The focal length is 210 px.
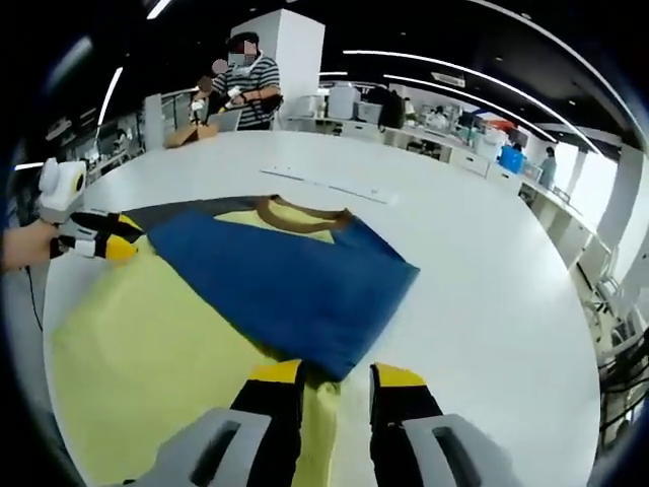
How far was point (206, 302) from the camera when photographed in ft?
0.547

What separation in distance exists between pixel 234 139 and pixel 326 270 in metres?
0.948

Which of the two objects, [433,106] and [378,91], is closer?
[378,91]

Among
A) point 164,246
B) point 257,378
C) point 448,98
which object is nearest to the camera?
point 257,378

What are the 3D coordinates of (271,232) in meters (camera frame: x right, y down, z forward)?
(-0.073, -0.035, 0.244)

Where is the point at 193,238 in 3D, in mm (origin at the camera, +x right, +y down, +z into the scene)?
(-172, -29, 223)

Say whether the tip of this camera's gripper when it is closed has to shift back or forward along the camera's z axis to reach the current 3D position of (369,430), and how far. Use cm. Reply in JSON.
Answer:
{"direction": "back", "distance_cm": 2.5}

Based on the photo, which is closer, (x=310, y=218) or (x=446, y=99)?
(x=310, y=218)

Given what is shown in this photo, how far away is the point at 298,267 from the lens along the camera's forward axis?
0.670 ft

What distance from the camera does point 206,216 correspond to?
0.270 m

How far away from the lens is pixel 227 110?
1.086 m

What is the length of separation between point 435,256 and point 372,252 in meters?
0.083

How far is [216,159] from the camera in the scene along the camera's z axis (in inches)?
20.89

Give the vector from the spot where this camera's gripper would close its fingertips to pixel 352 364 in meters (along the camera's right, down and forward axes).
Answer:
(0.002, 0.015, 0.008)

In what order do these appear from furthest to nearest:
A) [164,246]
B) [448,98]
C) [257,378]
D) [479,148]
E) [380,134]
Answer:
1. [448,98]
2. [380,134]
3. [479,148]
4. [164,246]
5. [257,378]

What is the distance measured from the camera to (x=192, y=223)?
0.815 ft

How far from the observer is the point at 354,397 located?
12.2 cm

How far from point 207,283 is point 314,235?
130 mm

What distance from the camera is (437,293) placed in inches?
7.77

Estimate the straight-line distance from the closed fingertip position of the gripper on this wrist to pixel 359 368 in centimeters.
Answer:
2.5

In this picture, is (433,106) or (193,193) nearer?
(193,193)

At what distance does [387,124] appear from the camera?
1840 mm

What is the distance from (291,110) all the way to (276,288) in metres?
2.884

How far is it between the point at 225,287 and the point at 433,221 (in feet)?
0.989

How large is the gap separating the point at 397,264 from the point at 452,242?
0.379 ft

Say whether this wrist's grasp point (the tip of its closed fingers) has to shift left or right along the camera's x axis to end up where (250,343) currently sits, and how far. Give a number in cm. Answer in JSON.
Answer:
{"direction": "left", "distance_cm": 7.3}

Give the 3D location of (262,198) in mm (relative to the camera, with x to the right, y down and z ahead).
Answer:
(-112, -101, 316)
